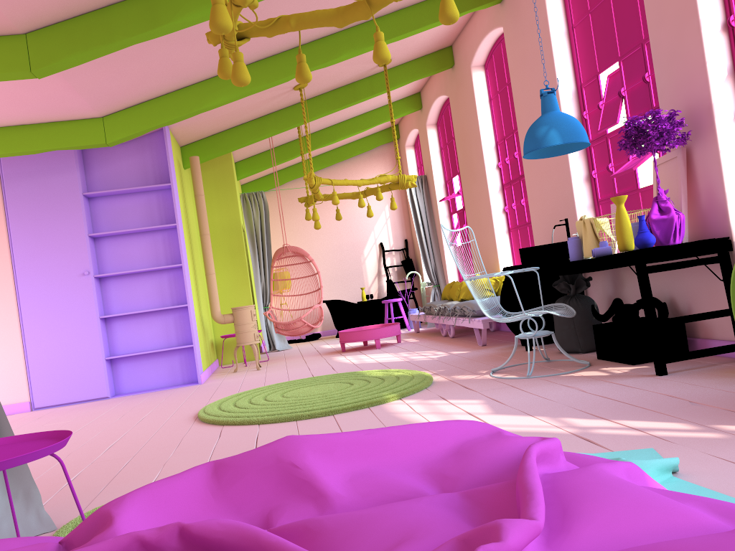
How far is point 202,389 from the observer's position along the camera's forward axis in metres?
6.85

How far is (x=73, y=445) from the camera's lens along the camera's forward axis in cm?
455

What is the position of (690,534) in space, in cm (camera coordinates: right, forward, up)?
(52, 102, -40)

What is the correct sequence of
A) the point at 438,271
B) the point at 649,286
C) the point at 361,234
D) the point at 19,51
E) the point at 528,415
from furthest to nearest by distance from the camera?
1. the point at 361,234
2. the point at 438,271
3. the point at 19,51
4. the point at 649,286
5. the point at 528,415

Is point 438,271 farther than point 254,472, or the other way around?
point 438,271

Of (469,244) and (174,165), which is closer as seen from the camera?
(174,165)

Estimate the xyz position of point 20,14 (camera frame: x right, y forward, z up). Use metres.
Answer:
(-2.32, 4.26, 1.79)

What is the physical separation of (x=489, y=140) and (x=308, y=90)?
2.52 metres

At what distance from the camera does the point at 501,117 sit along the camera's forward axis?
27.2ft

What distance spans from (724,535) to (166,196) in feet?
24.3

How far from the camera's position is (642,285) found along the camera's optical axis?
4.08 metres

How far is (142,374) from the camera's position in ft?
24.4

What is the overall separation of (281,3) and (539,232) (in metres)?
3.61

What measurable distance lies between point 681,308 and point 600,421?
2.14 m

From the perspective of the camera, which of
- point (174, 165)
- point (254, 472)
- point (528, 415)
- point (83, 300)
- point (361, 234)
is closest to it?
point (254, 472)

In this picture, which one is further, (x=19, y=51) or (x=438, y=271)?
(x=438, y=271)

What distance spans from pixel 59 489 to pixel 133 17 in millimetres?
3259

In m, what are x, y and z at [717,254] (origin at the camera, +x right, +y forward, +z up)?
(2.39, 4.35, 0.19)

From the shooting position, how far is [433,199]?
11.3m

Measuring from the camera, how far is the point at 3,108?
231 inches

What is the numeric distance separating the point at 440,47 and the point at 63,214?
18.0 ft

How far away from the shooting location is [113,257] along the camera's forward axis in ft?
24.4

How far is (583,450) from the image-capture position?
2.70m
